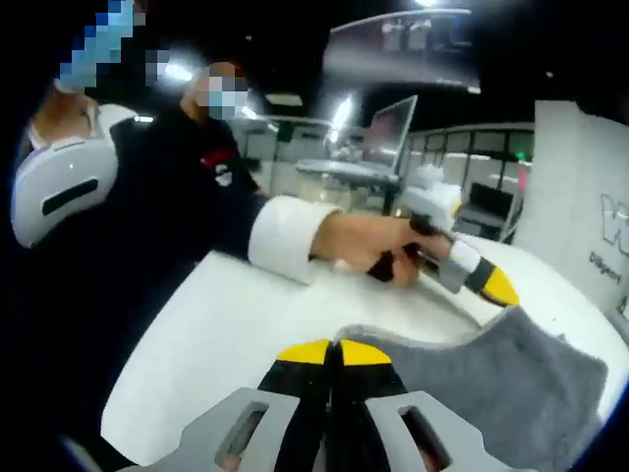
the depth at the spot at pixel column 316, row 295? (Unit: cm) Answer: 22 centimetres
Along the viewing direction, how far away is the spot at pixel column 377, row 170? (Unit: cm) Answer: 57 centimetres
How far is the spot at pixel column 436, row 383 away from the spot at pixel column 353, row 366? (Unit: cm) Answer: 10 centimetres
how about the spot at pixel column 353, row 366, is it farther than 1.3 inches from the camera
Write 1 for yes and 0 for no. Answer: 1
